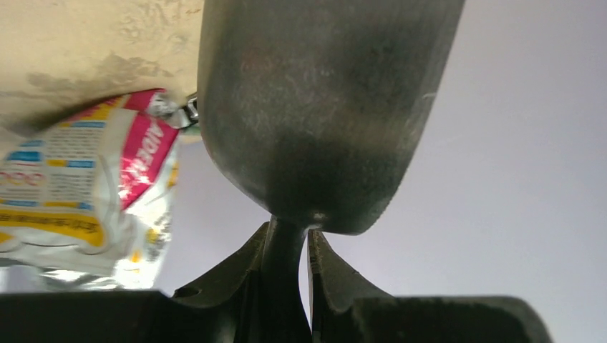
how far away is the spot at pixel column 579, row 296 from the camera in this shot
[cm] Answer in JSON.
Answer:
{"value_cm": 46.0}
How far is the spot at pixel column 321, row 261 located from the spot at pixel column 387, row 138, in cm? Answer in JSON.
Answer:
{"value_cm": 4.3}
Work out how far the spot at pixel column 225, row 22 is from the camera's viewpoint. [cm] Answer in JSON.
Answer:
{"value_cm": 7.4}
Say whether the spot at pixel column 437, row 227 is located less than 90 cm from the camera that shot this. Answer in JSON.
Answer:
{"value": true}
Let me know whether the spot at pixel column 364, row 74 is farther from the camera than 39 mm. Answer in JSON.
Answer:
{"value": true}
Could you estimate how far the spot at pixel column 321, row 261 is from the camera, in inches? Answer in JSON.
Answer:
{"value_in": 3.7}
